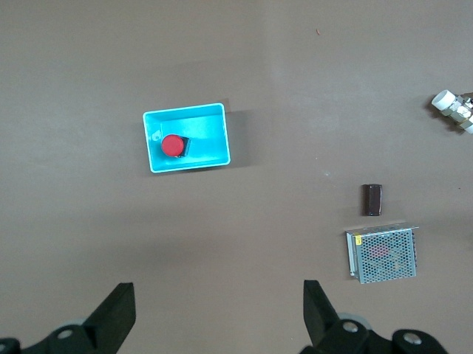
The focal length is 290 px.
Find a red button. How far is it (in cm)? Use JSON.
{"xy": [173, 143], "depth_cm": 49.0}
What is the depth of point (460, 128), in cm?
55.6
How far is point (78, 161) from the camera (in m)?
0.58
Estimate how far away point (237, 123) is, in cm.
56.7
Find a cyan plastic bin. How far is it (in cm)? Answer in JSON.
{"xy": [197, 123], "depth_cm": 56.7}
